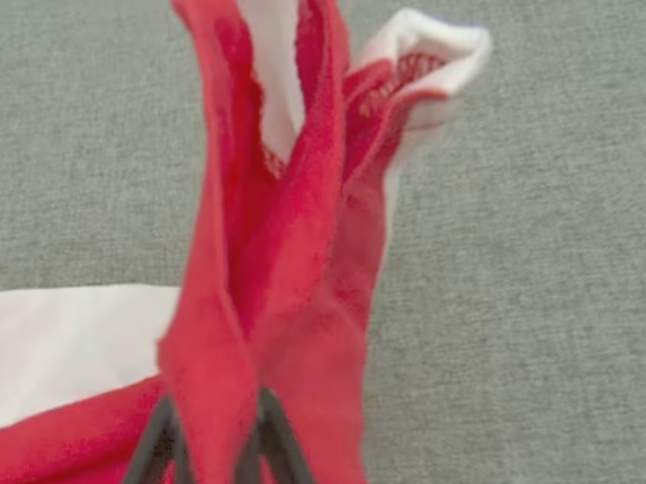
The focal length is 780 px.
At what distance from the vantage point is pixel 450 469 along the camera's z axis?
0.17 metres

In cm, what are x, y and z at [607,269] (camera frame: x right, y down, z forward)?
(6.5, 0.7, 19.5)

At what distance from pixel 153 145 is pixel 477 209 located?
91 mm

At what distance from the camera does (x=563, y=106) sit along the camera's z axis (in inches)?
8.96

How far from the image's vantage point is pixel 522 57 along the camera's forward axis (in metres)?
0.24

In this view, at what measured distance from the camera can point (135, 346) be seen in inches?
6.77

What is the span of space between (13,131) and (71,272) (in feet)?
0.20

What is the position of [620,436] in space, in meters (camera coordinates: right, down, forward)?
(0.061, 0.041, 0.171)

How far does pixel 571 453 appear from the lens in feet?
0.55

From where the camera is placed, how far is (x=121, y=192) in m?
0.21

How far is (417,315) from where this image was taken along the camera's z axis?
18.8 cm

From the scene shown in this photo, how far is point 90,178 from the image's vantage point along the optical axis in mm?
218
